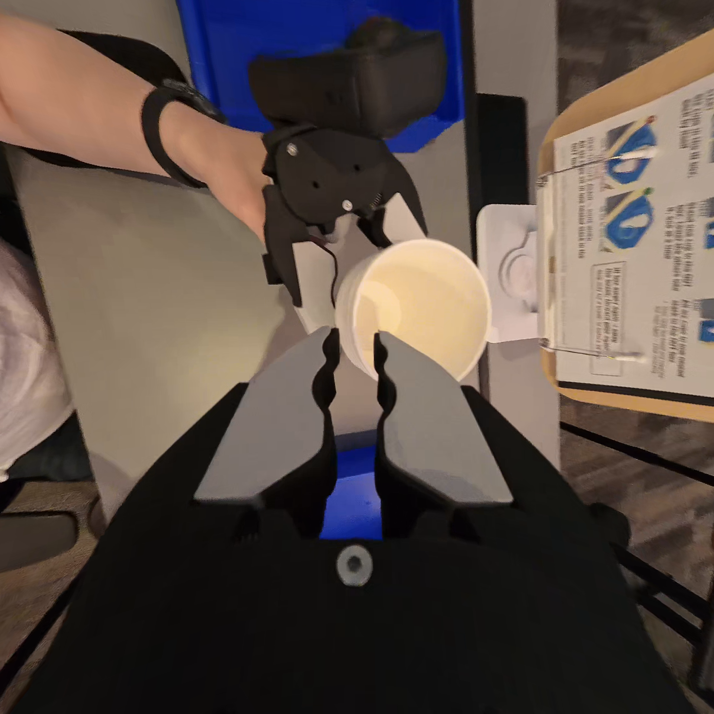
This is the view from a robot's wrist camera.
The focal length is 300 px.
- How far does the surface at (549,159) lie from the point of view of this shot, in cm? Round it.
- 35 cm
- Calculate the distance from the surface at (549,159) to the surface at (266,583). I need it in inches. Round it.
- 19 in
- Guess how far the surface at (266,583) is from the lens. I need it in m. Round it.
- 0.05 m
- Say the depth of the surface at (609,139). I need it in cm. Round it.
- 31 cm
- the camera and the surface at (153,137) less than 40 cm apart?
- yes
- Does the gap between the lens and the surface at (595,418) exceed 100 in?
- no
